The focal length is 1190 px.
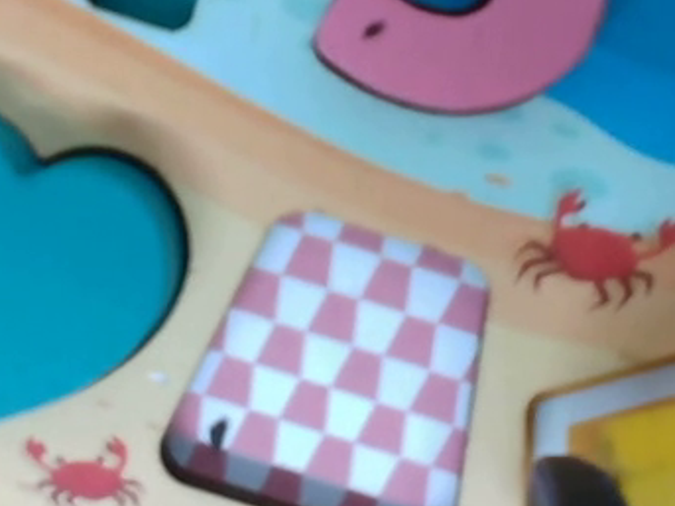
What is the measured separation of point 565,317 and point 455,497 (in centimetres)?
2.4

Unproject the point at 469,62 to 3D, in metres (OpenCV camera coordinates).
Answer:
(0.013, -0.019, 0.117)

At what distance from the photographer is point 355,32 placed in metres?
0.117

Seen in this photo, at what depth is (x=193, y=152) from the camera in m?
0.124

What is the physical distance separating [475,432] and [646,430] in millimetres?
20

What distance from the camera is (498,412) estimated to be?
12.9 centimetres

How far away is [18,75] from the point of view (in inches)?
4.82

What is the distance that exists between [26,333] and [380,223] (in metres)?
0.039

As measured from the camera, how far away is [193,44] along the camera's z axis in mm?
121

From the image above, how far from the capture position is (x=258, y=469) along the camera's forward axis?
132 mm

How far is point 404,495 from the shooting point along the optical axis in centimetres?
13.2

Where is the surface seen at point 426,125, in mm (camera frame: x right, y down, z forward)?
(9, -13, 122)

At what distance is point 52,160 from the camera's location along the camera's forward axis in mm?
123

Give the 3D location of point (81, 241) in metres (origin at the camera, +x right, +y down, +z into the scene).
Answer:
(-0.026, -0.001, 0.121)

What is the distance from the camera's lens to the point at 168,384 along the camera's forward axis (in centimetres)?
13.0

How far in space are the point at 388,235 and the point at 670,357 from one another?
32mm

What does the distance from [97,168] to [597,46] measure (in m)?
0.052

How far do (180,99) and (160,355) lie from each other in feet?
0.092
